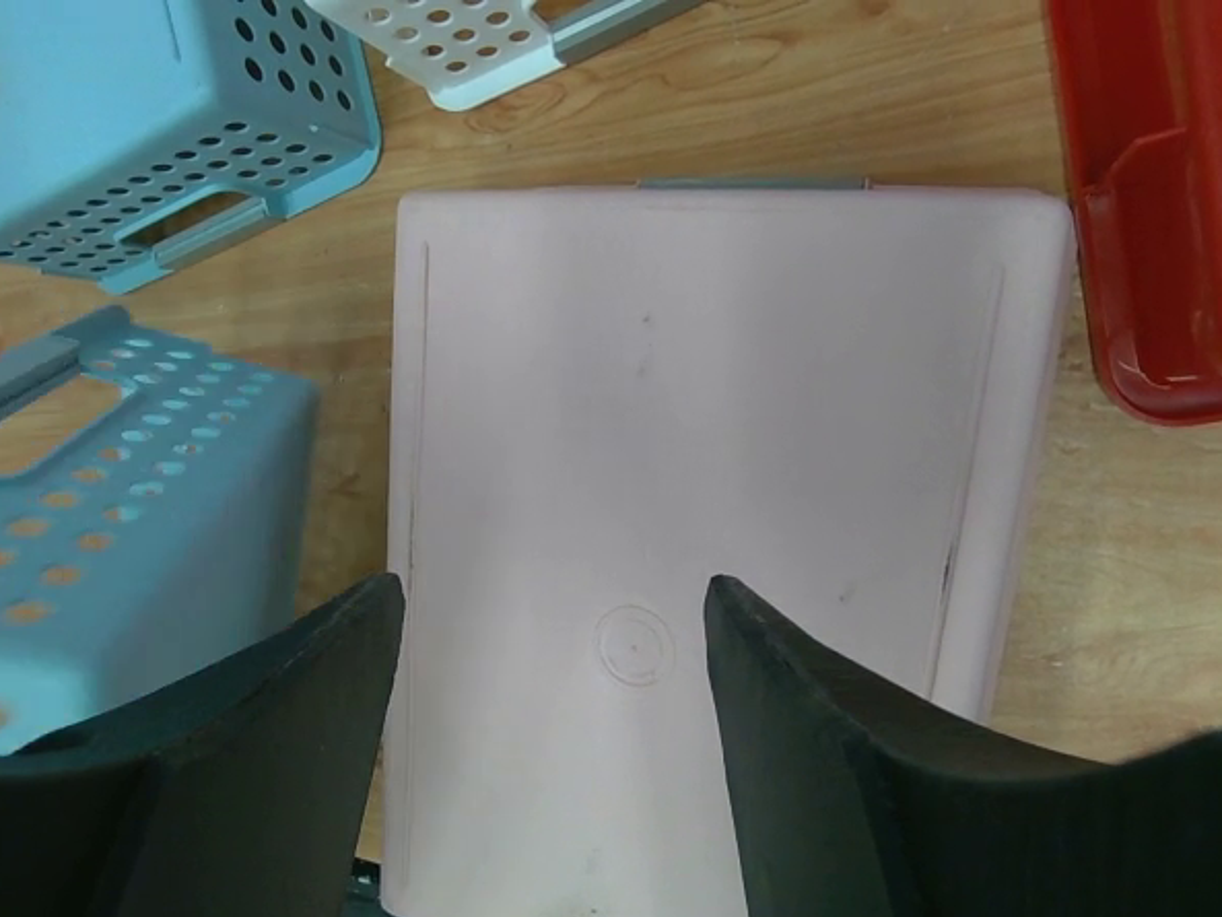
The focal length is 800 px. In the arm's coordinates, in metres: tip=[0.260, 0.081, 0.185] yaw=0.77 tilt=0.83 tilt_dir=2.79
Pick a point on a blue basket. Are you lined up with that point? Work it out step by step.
Blue basket: at (89, 118)
Going straight down, the gripper lands at: (695, 518)
Gap right in the picture ≈ -0.246 m
Gap up in the picture ≈ 0.140 m
Picture right, in the arm's axes = (cos(yaw), sin(yaw)) = (cos(0.77), sin(0.77)) = (0.718, 0.696)
Picture up, in the arm's axes = (-sin(yaw), cos(yaw)) = (-0.696, 0.718)
Move = gap right × picture right + gap up × picture up = -0.246 × (0.718, 0.696) + 0.140 × (-0.696, 0.718) = (-0.274, -0.071) m
New position = tip + move = (0.260, 0.081) + (-0.274, -0.071) = (-0.014, 0.010) m
Distance to move = √((-0.274)² + (-0.071)²) = 0.283 m
Lined up (within 0.02 m)? 0.283 ≥ 0.02, so no
